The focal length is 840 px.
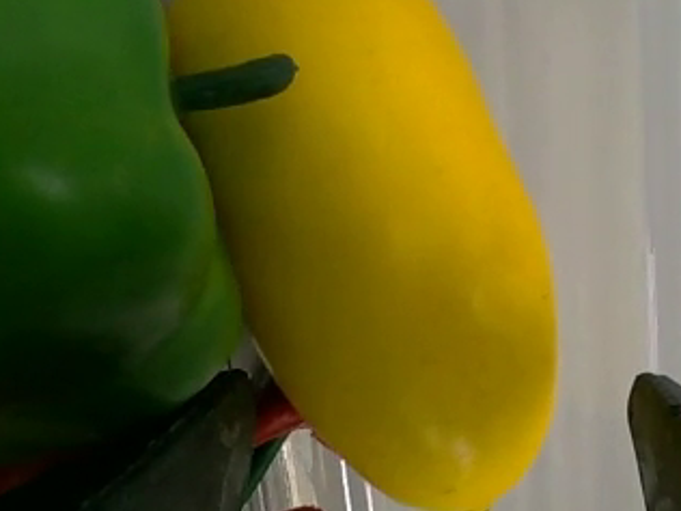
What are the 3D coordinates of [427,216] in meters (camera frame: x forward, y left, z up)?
(0.134, -0.014, 0.006)

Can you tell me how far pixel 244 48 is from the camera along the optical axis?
0.14 meters

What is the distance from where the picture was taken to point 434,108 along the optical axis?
0.458ft

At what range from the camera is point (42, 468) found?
0.384 feet

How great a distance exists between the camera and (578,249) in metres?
0.27

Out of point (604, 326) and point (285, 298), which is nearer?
point (285, 298)

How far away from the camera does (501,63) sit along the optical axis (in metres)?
0.24

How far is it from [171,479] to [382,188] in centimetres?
5.4

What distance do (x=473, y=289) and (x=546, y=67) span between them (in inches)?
5.33

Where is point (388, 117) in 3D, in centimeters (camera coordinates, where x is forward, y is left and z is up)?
(13.6, -0.8, 2.2)

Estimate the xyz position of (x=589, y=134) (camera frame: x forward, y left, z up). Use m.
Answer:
(0.262, -0.080, 0.039)

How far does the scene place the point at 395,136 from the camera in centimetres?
13.5

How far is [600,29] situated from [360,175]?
6.32 inches

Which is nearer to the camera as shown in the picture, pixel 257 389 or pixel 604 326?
pixel 257 389

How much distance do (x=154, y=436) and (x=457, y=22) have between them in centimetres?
15.6

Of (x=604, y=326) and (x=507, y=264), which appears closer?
(x=507, y=264)

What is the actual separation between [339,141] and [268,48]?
1.9 centimetres

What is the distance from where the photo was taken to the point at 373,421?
0.466 feet

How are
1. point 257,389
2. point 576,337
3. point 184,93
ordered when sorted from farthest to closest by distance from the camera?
point 576,337 > point 257,389 > point 184,93

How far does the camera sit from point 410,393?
5.47 inches

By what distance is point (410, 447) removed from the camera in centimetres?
14.2

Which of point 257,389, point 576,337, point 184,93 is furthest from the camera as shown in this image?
point 576,337

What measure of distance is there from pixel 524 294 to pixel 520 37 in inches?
4.90
